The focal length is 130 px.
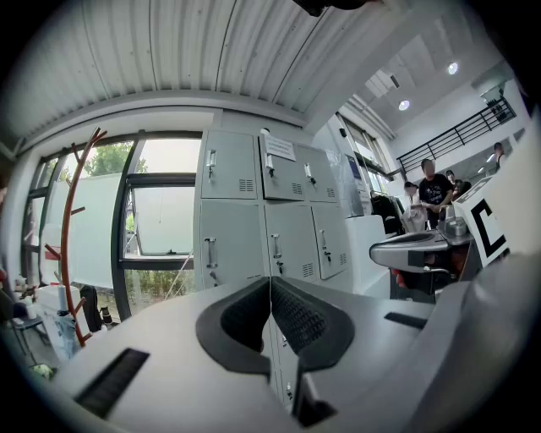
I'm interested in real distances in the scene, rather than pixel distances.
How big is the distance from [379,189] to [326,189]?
11.425 ft

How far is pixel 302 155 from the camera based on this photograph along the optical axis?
0.844 metres

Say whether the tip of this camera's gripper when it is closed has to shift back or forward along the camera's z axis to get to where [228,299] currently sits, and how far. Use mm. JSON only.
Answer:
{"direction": "back", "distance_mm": 41}

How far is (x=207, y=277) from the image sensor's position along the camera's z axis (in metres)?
0.456

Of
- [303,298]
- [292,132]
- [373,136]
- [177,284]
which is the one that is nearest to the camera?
[303,298]

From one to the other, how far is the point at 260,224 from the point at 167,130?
1.833m

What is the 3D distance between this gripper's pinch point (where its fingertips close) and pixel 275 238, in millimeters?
513

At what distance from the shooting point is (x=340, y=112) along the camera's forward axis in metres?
3.166

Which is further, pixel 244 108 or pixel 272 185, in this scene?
pixel 244 108

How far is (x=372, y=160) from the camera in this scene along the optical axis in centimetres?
319.4

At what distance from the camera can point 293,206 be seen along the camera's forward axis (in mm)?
704

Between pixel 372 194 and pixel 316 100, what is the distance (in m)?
1.845

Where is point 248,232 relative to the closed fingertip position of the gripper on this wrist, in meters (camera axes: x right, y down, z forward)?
(-0.101, 0.027, 0.462)

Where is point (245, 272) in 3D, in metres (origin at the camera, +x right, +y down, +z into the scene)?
(-0.103, 0.252, 0.519)

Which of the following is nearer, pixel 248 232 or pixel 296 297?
pixel 296 297

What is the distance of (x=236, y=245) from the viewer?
1.752 feet

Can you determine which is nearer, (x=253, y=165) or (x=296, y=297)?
(x=296, y=297)

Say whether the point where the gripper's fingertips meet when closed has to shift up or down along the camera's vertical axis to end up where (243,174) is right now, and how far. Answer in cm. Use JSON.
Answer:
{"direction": "up", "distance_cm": 26.0}

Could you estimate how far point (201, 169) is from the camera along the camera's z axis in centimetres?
56.7

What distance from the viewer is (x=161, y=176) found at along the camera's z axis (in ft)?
3.634

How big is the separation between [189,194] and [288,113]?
1669 mm

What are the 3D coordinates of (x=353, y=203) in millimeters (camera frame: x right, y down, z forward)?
(773, -101, 1051)

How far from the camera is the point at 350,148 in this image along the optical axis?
215.5cm

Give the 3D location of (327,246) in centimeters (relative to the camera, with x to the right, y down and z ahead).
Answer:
(35.2, 19.5, 72.6)

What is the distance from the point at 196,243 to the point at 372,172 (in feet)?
14.233

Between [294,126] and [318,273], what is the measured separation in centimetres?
192.2

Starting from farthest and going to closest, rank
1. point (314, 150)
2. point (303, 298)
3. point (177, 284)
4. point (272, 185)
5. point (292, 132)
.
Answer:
1. point (292, 132)
2. point (177, 284)
3. point (314, 150)
4. point (272, 185)
5. point (303, 298)
